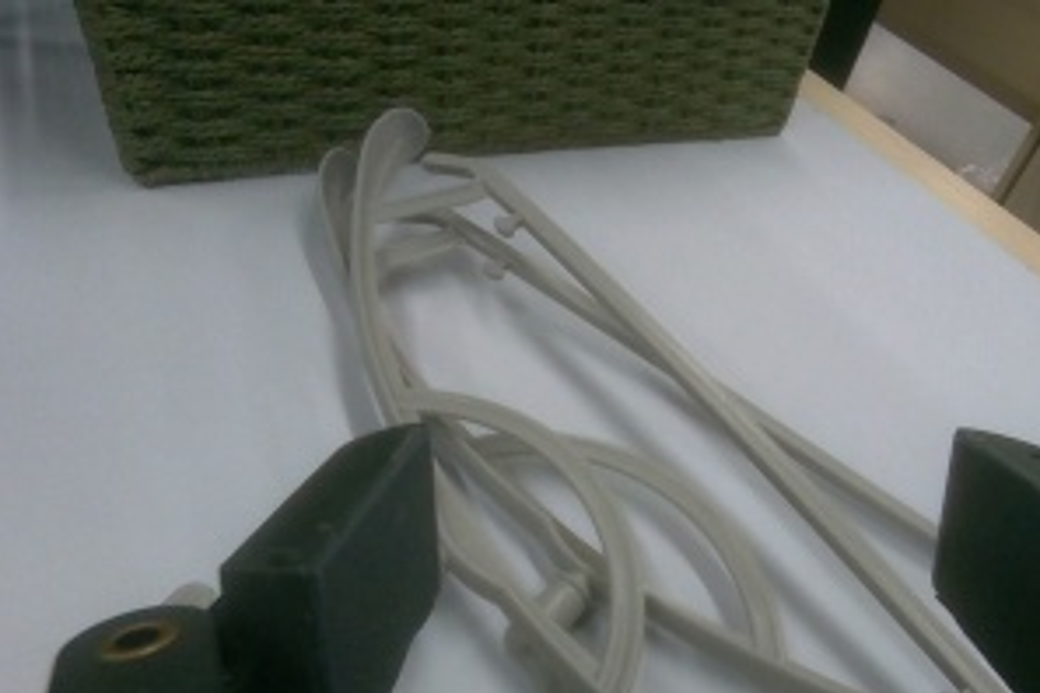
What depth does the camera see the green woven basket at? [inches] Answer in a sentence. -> The image puts the green woven basket at a depth of 12.3 in.
